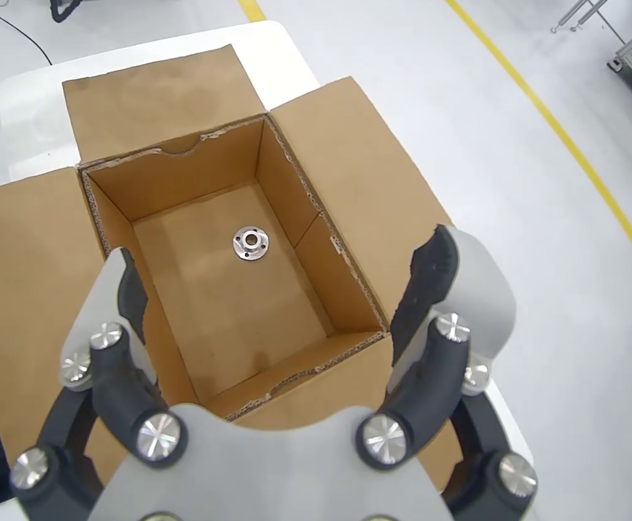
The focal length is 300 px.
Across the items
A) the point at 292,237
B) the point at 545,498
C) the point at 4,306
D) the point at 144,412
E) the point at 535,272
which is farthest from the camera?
the point at 535,272

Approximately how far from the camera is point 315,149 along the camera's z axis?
1.157 ft

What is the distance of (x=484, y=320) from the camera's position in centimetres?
8.6

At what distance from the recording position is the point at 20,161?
0.41m

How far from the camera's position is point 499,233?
54.78 inches

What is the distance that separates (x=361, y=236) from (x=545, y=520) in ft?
4.69

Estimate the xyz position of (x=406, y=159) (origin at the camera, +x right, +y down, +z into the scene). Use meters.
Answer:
(0.106, -0.120, 0.358)

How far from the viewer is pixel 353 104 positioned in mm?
370

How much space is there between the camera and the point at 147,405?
6.5cm

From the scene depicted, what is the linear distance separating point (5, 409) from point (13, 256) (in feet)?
0.44

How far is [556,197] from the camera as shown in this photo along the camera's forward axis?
155.7cm

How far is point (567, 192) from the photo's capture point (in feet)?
5.22

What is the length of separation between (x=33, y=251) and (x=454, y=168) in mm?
1567

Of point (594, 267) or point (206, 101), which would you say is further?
point (594, 267)

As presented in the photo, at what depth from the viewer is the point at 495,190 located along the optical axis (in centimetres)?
146.4

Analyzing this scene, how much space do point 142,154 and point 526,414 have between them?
58.21 inches

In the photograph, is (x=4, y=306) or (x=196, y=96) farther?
(x=196, y=96)

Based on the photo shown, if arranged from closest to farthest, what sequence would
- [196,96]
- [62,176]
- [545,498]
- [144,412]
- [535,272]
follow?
[144,412]
[62,176]
[196,96]
[545,498]
[535,272]

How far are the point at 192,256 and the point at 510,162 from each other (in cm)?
169.0

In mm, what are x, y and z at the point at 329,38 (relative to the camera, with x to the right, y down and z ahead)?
(73, -1196, 1506)

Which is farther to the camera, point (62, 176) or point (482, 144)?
point (482, 144)

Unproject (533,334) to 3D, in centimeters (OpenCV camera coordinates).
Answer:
(87.9, 30.3, 128.4)

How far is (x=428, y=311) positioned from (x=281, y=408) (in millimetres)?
235
